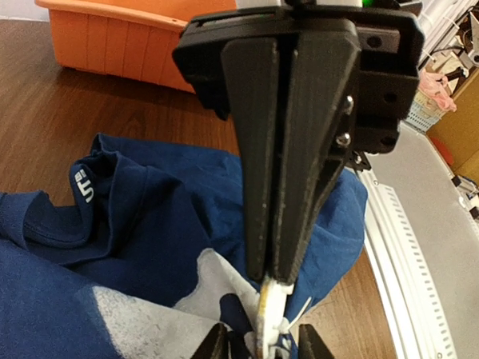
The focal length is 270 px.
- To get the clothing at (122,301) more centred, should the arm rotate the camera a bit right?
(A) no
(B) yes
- A
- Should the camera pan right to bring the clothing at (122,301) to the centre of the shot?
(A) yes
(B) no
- B
